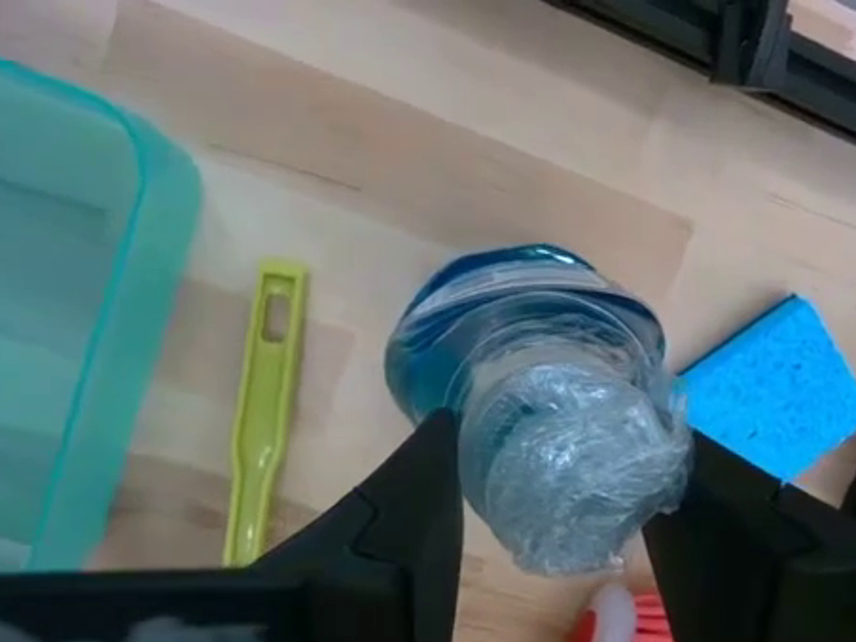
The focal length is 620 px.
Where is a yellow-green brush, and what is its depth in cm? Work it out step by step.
Pixel: (264, 410)
Opposite edges: (236, 410), (290, 418)
Size in the image = sqrt((290 - 236)^2 + (418 - 410)^2) = 55 px
True size ≈ 2.0 cm
Depth = focal length * true size / size in the image = 620 * 2.0 / 55 = 22.5 cm
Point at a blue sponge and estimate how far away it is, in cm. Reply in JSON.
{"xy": [775, 410], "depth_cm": 25.0}
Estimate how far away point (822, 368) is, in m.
0.249
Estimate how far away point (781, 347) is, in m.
0.247
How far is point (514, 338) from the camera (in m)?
0.108
